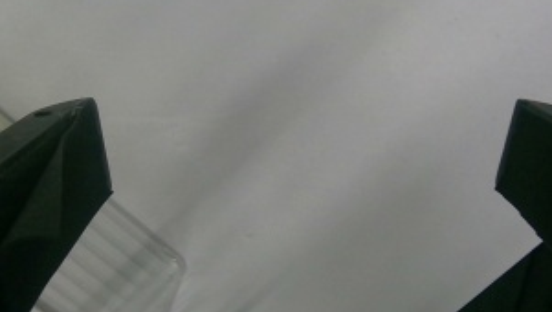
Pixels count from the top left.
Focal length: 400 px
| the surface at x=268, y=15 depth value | 17.2 cm |
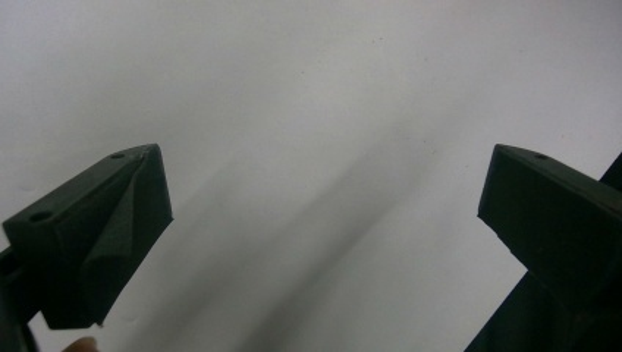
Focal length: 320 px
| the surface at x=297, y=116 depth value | 12.4 cm |
